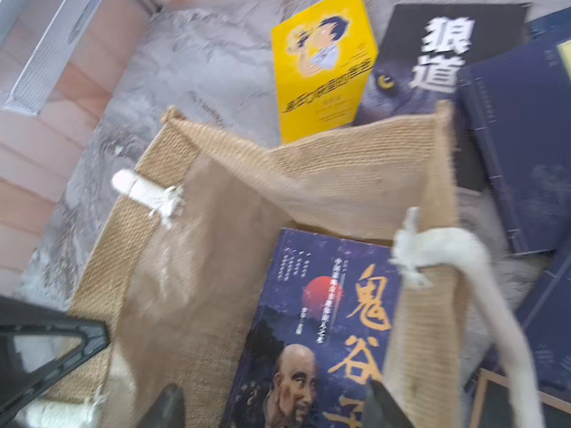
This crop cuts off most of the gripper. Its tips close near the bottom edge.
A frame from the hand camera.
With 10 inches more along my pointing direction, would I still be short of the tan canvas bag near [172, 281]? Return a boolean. false
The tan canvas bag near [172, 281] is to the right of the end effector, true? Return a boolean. false
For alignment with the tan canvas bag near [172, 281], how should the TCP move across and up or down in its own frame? left 3.0 inches; down 3.1 inches
